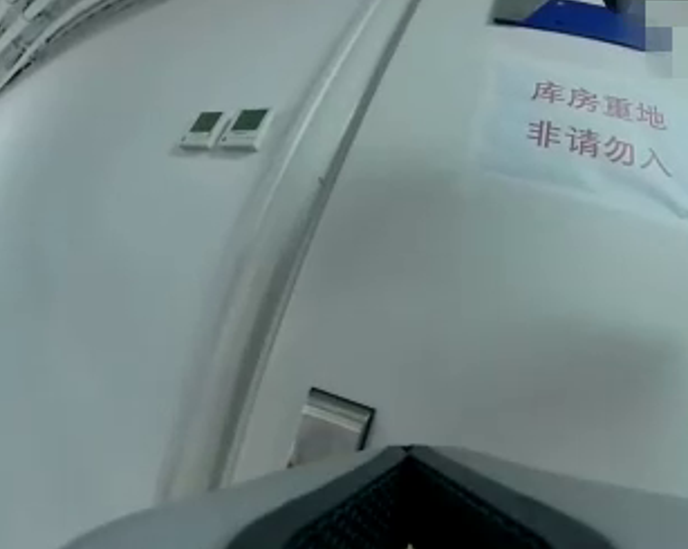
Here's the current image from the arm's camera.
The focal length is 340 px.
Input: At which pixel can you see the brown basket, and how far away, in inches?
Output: No brown basket visible.
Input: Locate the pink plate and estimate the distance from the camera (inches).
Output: No pink plate in this image.
